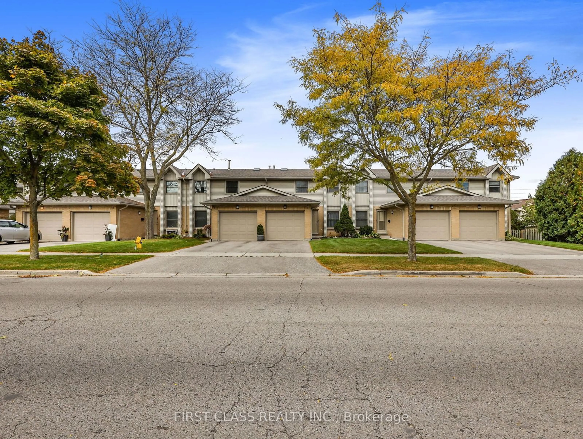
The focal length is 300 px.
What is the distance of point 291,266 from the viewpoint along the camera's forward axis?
36.6 feet

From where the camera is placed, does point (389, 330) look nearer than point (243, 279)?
Yes

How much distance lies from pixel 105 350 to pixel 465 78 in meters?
12.1

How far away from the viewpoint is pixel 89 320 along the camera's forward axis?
5.01m

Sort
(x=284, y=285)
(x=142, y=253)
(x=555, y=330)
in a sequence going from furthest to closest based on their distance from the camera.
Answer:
(x=142, y=253)
(x=284, y=285)
(x=555, y=330)

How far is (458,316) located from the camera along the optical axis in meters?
5.22

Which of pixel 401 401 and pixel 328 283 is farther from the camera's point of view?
pixel 328 283

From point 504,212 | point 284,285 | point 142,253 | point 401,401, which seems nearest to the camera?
point 401,401

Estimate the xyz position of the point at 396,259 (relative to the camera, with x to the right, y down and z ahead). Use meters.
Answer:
(4.14, 1.58, 11.85)

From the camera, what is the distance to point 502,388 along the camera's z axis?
2.95 meters

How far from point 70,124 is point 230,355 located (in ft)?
35.6

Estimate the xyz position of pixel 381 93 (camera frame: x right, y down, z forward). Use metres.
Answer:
(3.25, -4.53, 10.76)

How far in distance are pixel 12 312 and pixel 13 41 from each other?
432 inches

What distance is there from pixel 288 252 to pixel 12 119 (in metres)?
12.0

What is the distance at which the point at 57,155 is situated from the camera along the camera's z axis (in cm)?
1176

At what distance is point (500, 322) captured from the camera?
192 inches

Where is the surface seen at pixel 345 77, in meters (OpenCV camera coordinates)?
(1.83, -4.82, 10.17)

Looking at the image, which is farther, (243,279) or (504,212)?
(504,212)

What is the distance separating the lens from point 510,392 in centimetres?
287

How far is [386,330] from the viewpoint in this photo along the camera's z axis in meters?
4.52

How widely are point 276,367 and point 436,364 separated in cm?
183

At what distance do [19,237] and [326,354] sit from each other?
25697 millimetres

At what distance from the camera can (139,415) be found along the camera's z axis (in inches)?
99.7
